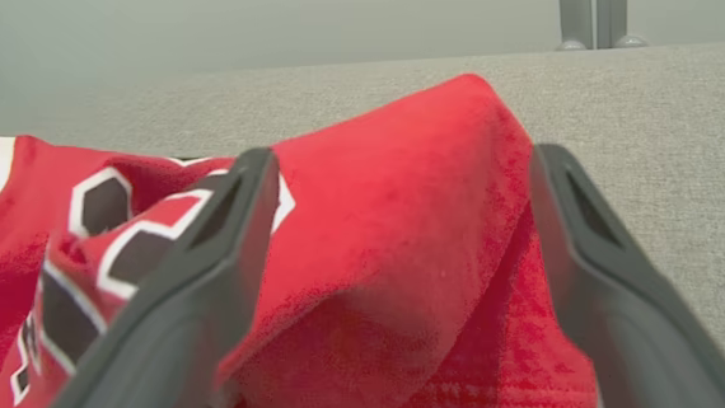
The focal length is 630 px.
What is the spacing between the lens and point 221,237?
91 millimetres

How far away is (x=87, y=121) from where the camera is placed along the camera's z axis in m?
0.50

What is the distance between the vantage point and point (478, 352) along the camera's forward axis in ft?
0.66

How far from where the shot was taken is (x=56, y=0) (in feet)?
2.96

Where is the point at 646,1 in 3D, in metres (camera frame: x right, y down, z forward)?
(0.317, -0.223, 0.663)

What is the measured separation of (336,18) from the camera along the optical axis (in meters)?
0.79

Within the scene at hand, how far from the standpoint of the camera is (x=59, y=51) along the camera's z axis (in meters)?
0.96

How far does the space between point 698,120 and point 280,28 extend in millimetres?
606

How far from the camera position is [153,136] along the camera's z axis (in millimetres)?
443

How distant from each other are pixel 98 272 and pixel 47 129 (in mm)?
400

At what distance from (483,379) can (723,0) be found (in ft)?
2.04

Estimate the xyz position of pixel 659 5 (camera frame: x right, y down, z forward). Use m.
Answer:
(0.332, -0.219, 0.662)

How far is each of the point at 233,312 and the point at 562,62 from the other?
38.6cm

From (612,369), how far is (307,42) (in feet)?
2.59

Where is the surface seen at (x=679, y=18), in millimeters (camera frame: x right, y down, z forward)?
(355, -205, 664)

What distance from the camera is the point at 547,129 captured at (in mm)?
342

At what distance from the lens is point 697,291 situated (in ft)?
0.78
